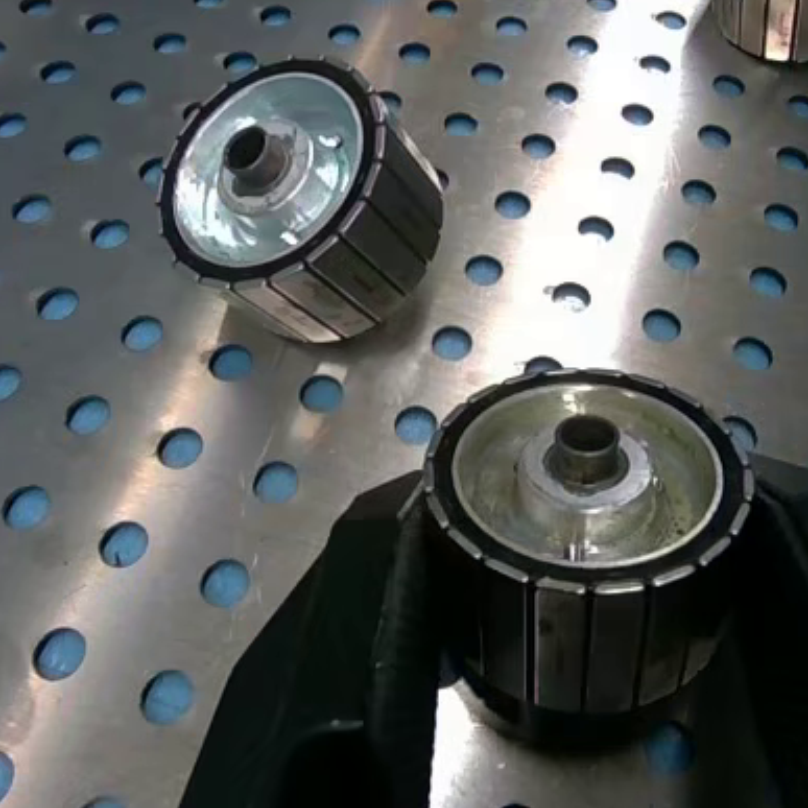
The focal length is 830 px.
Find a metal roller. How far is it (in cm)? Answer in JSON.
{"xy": [299, 201], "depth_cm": 11.1}
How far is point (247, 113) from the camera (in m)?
0.12
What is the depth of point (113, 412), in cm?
11.7
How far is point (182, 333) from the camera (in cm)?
12.5
